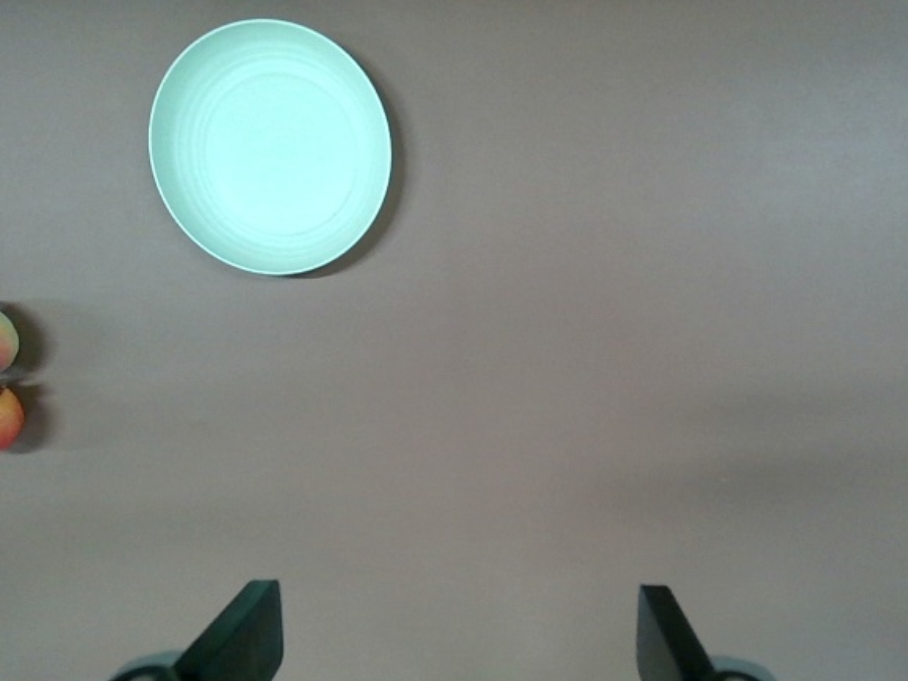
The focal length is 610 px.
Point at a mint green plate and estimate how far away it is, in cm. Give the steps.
Location: (270, 129)
Edges: (179, 56), (360, 237)
Apparent size = √((360 − 179)² + (237 − 56)²) = 256 px
Real size ≈ 22.4 cm
Distance from the camera = focal length × real size / apparent size = 610 × 22.4 / 256 = 53.4 cm
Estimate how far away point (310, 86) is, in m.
0.567
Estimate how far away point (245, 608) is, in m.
0.132
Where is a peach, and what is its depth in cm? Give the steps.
Location: (11, 415)
Edges: (12, 392), (12, 443)
Apparent size = 443 − 392 = 51 px
Real size ≈ 5.2 cm
Distance from the camera = focal length × real size / apparent size = 610 × 5.2 / 51 = 62.2 cm
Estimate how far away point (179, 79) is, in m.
0.550
